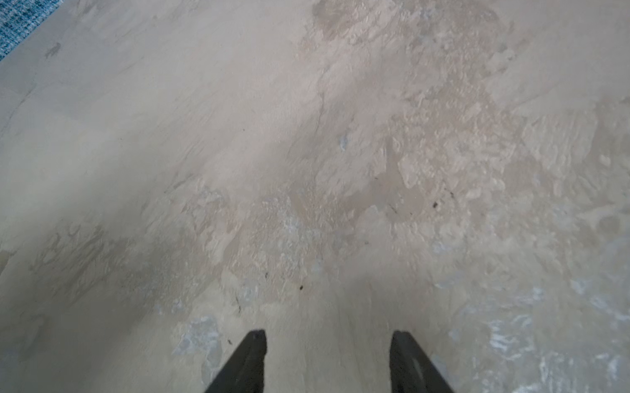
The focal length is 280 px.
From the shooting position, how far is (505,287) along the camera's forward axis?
0.120 m

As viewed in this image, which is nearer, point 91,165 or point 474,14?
point 474,14

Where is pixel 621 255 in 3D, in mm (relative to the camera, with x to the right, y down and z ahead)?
(125, 22, 109)

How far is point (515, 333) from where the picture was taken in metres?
0.114

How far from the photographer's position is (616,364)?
0.332 feet

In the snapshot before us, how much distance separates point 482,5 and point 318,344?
0.656 feet

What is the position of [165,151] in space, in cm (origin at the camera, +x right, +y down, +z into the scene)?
(-11.2, -3.1, 21.6)

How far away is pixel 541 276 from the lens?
11.6 cm

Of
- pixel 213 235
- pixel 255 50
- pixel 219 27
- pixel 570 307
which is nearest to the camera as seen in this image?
pixel 570 307

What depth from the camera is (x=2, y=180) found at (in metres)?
0.283

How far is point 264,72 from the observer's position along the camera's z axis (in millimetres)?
204

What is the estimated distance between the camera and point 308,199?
0.538 feet

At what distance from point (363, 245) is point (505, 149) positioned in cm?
8.3

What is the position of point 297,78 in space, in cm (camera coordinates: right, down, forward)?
(-1.2, -7.6, 19.2)

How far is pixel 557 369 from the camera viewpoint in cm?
10.7

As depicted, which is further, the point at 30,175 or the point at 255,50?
the point at 30,175

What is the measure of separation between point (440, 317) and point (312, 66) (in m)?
0.160

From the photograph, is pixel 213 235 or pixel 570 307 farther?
pixel 213 235

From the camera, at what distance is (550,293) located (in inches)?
4.47

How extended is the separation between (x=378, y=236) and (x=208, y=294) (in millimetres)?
105

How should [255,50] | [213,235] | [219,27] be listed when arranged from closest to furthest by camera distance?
[213,235]
[255,50]
[219,27]

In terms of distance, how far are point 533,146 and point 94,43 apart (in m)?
0.395

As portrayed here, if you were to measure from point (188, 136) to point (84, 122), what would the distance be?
0.130m
